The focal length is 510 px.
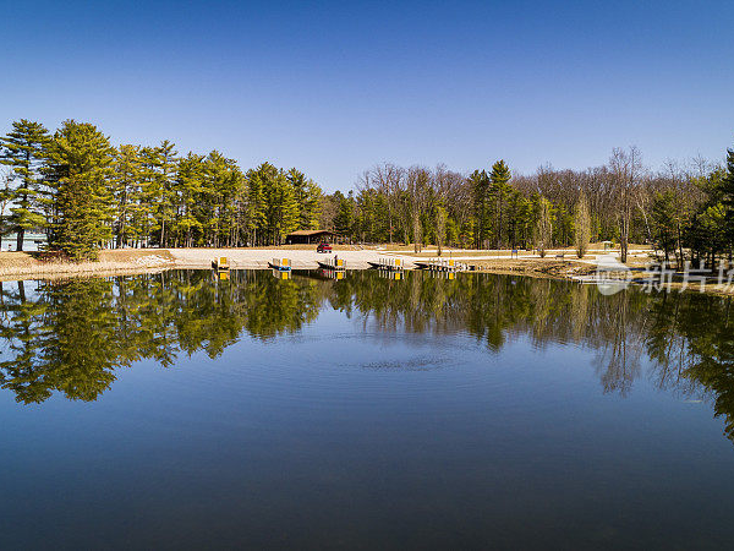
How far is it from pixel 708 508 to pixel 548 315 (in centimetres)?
1753

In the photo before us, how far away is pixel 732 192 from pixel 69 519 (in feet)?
144

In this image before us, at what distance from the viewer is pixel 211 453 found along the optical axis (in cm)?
858

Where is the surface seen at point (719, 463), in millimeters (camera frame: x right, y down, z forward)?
(5935, 3157, 8369)

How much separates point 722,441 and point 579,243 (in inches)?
1940

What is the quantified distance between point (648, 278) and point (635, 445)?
38.8 metres

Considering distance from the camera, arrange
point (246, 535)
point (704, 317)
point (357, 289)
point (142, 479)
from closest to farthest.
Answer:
point (246, 535), point (142, 479), point (704, 317), point (357, 289)

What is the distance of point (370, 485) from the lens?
24.5 ft

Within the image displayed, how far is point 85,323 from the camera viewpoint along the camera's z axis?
794 inches

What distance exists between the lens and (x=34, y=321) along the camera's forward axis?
821 inches

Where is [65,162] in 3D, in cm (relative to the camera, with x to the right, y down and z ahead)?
(-2806, -1054, 4777)

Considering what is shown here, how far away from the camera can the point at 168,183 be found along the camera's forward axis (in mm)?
74229

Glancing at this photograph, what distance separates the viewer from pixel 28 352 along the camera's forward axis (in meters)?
15.9

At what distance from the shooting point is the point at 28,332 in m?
18.7

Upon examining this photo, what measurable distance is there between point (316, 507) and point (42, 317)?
64.8ft

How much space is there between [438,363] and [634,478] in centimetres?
730

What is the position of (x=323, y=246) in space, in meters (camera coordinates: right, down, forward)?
(-6.68, -4.44, 78.54)

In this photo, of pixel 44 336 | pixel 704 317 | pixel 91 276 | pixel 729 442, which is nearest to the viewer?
pixel 729 442

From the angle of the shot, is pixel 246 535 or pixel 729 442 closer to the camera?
pixel 246 535

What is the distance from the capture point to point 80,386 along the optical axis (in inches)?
492

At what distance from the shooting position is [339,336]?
60.3 ft

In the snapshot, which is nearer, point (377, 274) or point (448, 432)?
point (448, 432)
